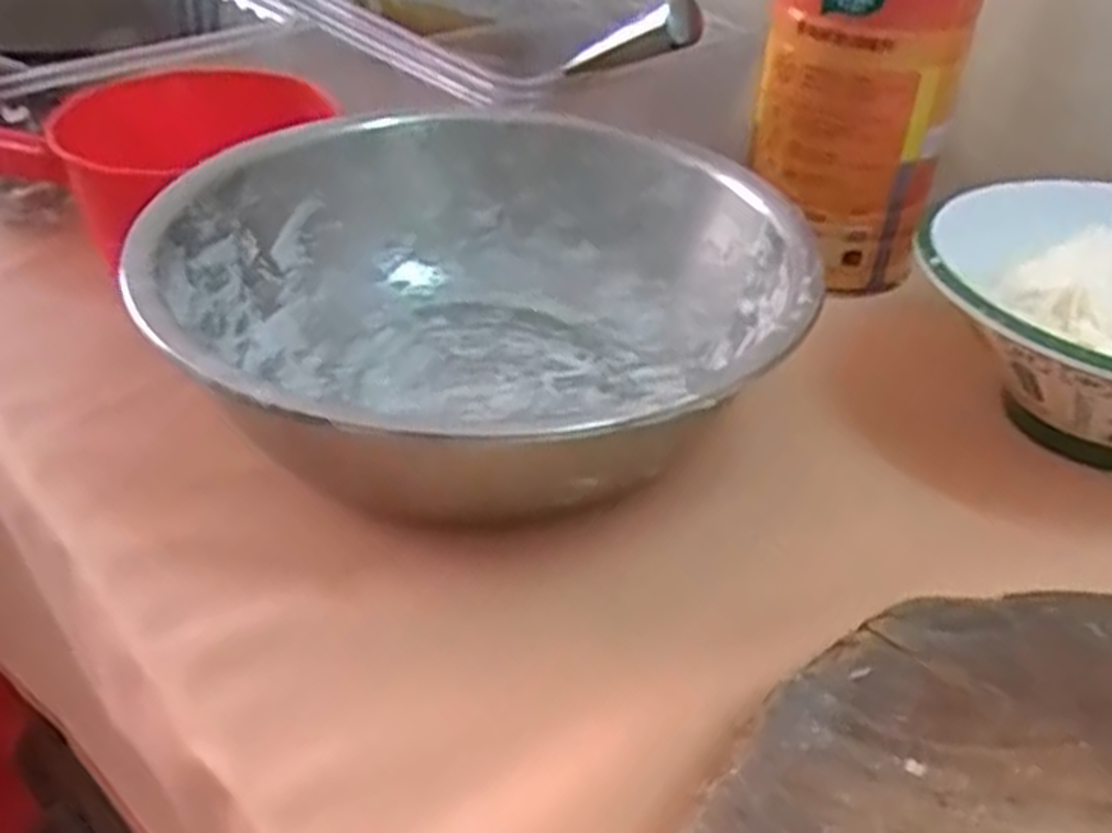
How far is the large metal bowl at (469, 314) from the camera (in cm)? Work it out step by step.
Opposite edges: (118, 288), (824, 288)
Real span ≈ 39.2 cm
Apparent span = 824 - 118 = 706 px
Focal length ≈ 1060 px
Distance from the camera = focal length · real span / apparent span = 1060 · 39.2 / 706 = 58.9 cm
